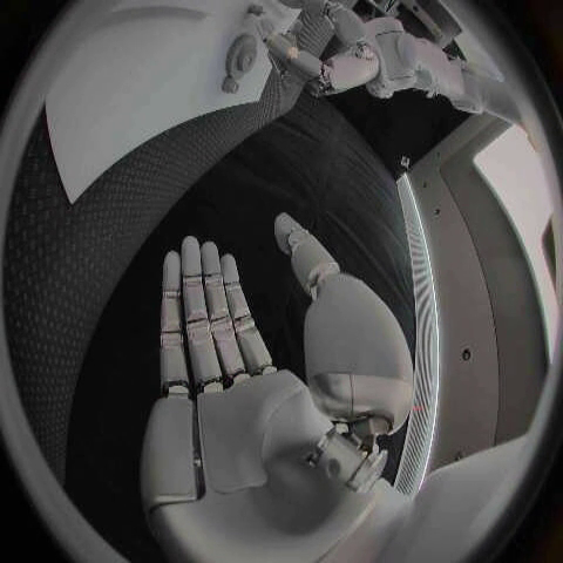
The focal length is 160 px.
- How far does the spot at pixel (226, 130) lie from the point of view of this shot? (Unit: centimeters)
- Approx. 27.2 cm
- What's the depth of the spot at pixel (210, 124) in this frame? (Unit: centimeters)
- Approx. 20.8 cm
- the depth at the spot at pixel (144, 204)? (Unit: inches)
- Approx. 6.7 in
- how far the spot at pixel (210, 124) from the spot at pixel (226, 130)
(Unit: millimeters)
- Approx. 77 mm
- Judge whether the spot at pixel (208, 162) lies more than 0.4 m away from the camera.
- No
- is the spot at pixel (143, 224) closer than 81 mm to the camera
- No
